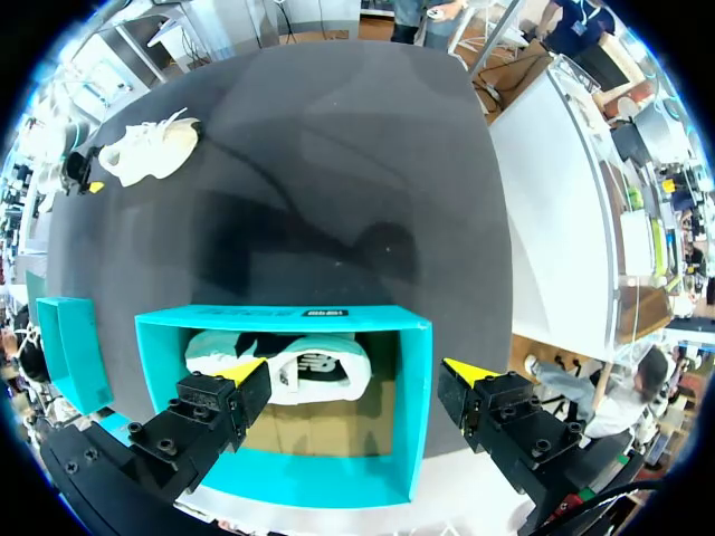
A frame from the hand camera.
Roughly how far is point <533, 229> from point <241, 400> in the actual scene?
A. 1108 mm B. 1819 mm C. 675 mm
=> A.
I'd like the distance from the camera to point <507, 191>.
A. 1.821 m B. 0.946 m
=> B.
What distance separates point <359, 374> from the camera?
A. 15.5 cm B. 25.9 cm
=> B.
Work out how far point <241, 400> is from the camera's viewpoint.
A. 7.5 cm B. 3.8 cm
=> A.
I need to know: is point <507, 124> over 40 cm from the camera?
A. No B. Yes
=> B.
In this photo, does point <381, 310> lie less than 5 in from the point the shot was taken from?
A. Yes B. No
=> B.
